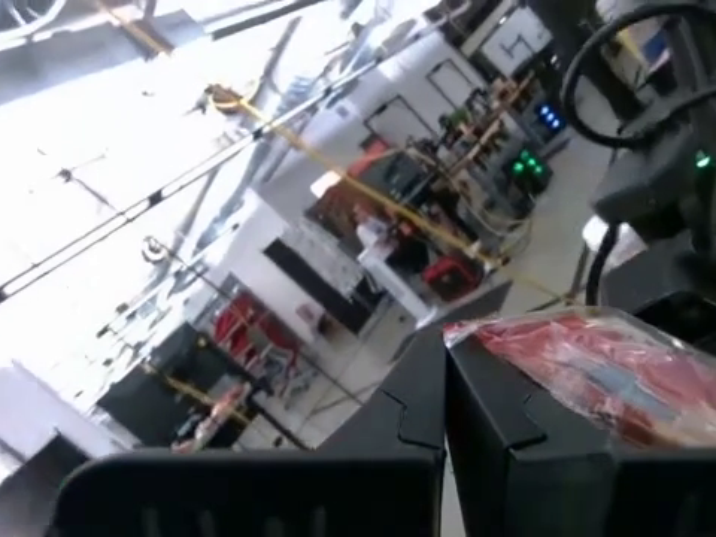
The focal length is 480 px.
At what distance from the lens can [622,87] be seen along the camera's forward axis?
0.934m

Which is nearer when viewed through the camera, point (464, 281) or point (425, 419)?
point (425, 419)

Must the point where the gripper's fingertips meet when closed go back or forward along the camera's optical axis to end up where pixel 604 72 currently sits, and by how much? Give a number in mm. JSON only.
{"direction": "forward", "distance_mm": 830}

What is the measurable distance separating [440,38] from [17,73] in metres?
3.926

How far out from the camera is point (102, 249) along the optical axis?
12.712 ft

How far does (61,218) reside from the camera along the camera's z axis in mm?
3654

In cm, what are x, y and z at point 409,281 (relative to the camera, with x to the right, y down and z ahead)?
(52.2, 12.8, 478.4)

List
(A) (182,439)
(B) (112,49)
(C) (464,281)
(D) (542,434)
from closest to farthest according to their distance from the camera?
1. (D) (542,434)
2. (A) (182,439)
3. (B) (112,49)
4. (C) (464,281)

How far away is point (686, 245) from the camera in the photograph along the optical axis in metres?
0.214

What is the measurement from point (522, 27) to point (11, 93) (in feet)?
14.935

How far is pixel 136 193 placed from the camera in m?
4.098

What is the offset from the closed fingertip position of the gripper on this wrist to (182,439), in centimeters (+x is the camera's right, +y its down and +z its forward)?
(-92.6, 87.2, 247.6)

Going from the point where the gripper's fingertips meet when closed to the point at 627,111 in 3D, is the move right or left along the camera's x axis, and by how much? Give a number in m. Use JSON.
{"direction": "right", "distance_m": 0.532}

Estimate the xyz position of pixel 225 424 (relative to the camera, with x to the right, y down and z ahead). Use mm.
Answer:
(-703, 840, 2653)

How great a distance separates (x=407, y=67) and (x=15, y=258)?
3.913 meters

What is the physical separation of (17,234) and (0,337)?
2.264 feet

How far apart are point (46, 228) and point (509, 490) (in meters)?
4.164

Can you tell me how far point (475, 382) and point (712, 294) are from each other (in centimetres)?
19.4

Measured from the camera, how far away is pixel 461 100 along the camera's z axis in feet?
16.914

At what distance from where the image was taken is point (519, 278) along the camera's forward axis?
368.7 centimetres

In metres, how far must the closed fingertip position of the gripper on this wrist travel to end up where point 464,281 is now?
4.353

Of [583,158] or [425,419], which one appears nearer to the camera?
[425,419]

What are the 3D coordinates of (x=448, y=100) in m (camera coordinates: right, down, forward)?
(0.981, -1.806, 5.151)

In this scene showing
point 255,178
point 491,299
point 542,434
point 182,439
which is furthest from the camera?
point 255,178

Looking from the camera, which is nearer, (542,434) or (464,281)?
(542,434)

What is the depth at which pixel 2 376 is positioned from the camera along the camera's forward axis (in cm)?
334.1

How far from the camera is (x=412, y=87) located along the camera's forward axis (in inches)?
202.18
